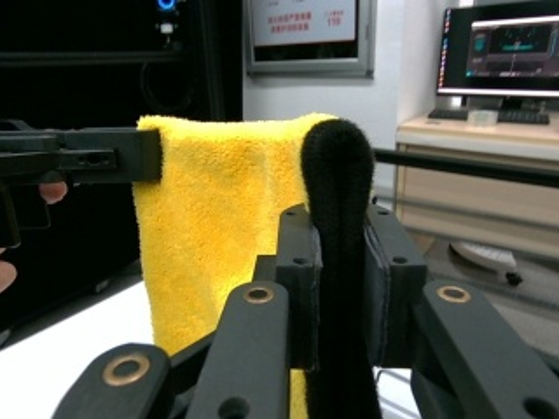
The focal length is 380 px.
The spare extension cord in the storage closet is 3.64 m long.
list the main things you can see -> yellow and black towel, black grippers, monitor, keyboard, framed wall sign
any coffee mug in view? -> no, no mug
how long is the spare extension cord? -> 3.64 m
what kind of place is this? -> indoor lab or office-like room
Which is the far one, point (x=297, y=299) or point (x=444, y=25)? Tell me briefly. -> point (x=444, y=25)
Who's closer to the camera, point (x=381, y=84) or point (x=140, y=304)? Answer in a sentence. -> The nearer one is point (x=140, y=304).
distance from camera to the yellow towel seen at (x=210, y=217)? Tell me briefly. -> Close to 17.8 cm.
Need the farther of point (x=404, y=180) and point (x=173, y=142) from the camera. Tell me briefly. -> Point (x=404, y=180), by depth.
